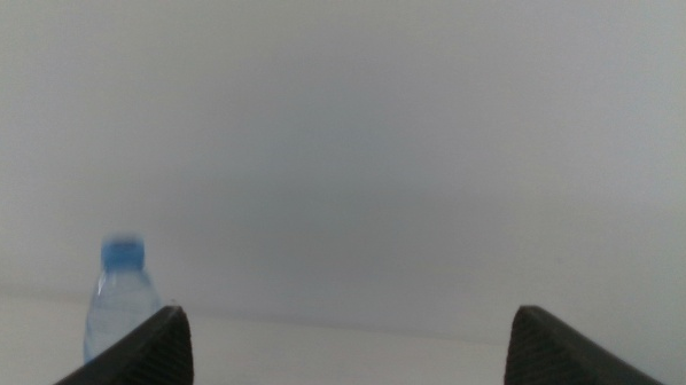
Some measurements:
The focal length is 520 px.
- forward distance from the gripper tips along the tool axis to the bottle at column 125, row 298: 25.3 centimeters
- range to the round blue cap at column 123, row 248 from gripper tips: 32.7 centimeters
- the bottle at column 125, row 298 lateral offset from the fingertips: 16.0 centimeters left
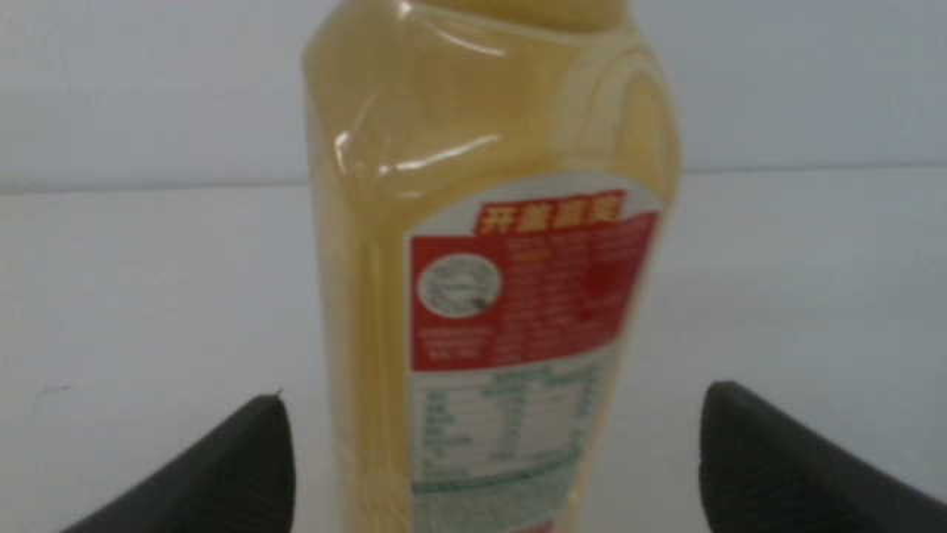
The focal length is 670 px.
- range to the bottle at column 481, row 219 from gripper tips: 4.1 centimeters
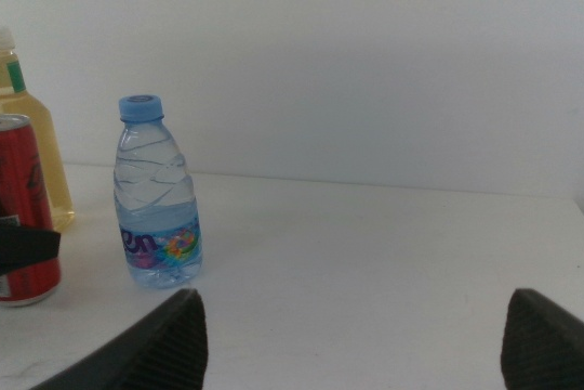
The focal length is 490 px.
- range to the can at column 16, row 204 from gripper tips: 36.5 centimeters
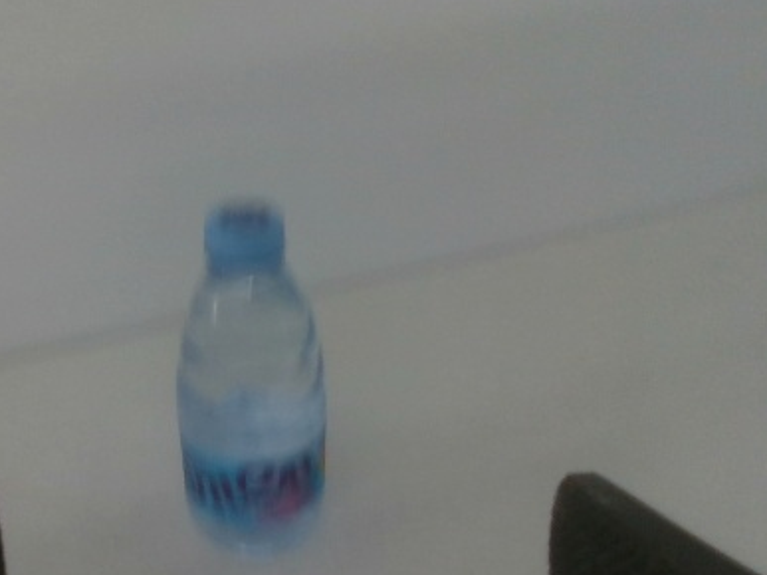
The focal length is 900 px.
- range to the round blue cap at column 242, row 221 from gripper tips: 23.7 centimeters
